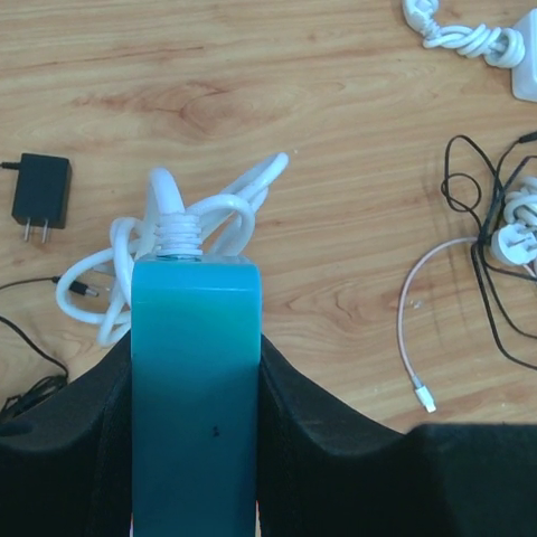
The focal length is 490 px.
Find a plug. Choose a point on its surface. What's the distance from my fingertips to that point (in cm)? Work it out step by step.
Where the fingertips would meet: at (198, 333), depth ≈ 14.9 cm
Plug: at (43, 189), depth ≈ 34.9 cm
Ahead = object depth - fingertip depth = 34.9 - 14.9 = 20.0 cm
Right of the fingertips ≈ -11.4 cm
Down from the fingertips ≈ -7.9 cm
Distance = √(ahead² + right² + down²) = √(20.0² + (-11.4)² + (-7.9)²) = 24.3 cm
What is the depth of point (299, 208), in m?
0.40
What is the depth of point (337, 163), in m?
0.41
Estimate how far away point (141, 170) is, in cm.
38.8
